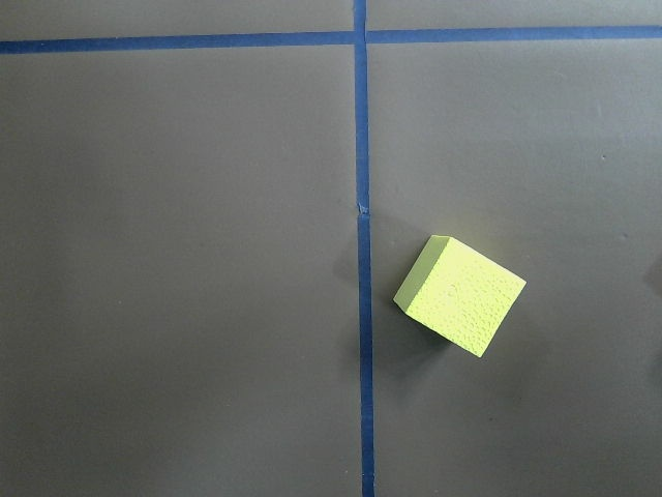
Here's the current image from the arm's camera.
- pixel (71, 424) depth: 15in
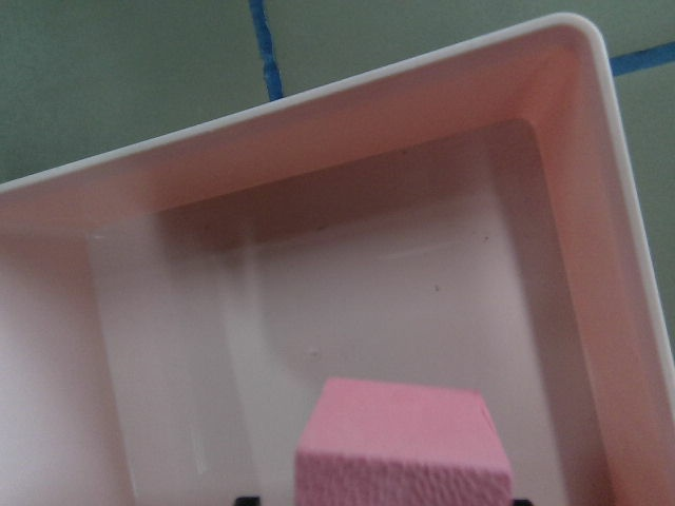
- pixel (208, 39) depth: 13in
